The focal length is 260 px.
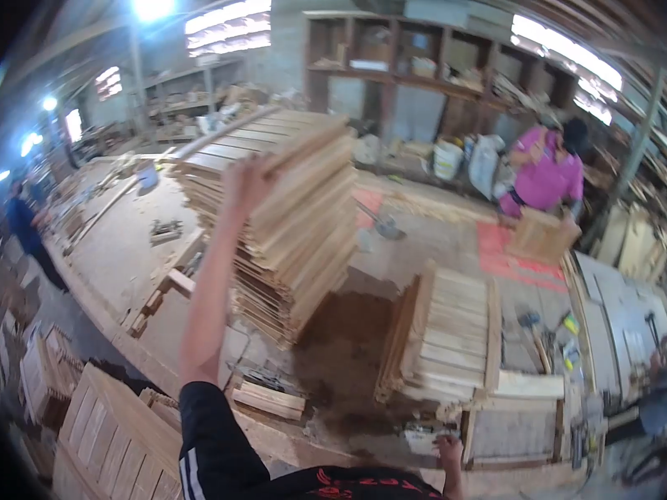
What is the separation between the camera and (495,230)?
1.33m

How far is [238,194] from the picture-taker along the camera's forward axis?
0.39 m

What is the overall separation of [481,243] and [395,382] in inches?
37.85

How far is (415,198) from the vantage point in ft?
5.02

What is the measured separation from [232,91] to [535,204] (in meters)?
4.93

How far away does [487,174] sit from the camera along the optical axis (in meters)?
2.56

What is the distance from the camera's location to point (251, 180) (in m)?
0.41

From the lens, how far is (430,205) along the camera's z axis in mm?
1475

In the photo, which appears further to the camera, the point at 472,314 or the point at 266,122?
the point at 472,314

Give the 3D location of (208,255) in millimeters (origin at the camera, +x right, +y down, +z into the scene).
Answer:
(-185, 8, 349)

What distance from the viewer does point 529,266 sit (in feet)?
3.65

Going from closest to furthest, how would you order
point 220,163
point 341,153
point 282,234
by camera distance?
point 220,163 < point 282,234 < point 341,153

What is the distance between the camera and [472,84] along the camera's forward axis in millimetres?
2035

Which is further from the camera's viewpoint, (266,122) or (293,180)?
(266,122)

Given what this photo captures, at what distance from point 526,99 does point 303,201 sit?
2670mm

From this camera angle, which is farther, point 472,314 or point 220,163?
point 472,314

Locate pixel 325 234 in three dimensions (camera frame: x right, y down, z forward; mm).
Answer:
(-24, -48, 794)

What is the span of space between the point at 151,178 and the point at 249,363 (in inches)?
73.17

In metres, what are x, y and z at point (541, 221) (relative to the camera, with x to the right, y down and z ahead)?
(1.123, -0.160, 1.051)

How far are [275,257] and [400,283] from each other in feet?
2.12

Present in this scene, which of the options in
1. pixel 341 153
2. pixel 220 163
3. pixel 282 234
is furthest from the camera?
pixel 341 153

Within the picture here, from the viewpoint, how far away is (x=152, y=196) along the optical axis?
5.450 feet

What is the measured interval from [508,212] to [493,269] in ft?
1.76
